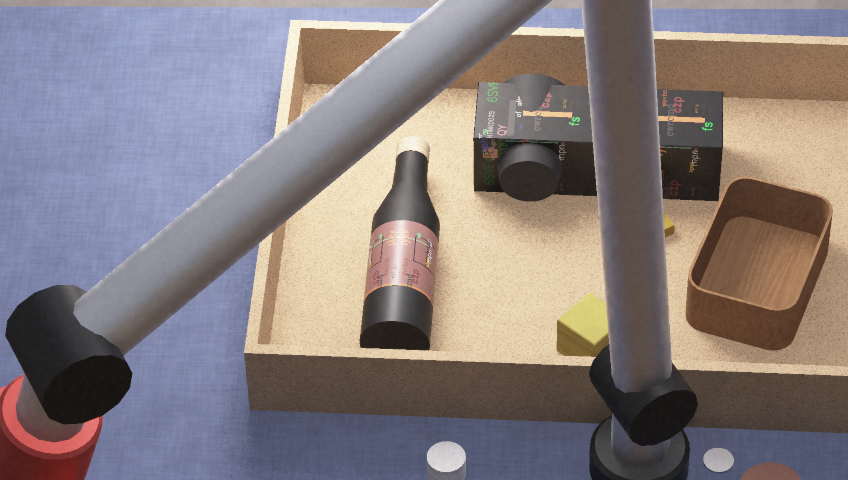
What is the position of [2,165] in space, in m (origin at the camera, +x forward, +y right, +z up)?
(2.674, -0.386, 0.068)

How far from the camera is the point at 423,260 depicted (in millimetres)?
2510

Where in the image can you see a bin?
(758,263)

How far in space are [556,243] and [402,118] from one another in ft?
2.275

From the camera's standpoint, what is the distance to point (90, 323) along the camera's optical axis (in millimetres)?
1890

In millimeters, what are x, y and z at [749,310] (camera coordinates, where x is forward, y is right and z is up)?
(2476, 276, -60)

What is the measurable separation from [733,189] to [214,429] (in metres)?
0.506

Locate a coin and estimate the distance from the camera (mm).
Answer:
(718, 460), 2426 mm

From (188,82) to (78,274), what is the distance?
254mm

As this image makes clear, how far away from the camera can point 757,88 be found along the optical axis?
2.699 metres

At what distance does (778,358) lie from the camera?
249.7cm

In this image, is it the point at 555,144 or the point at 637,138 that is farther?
the point at 555,144

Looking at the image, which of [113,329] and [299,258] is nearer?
[113,329]

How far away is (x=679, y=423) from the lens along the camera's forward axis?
233.9cm

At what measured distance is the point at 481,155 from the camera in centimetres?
260.0

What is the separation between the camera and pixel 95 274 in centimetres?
258.2

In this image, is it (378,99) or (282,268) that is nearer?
(378,99)

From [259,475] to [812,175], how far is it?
0.590m

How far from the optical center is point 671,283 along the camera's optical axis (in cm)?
255.7
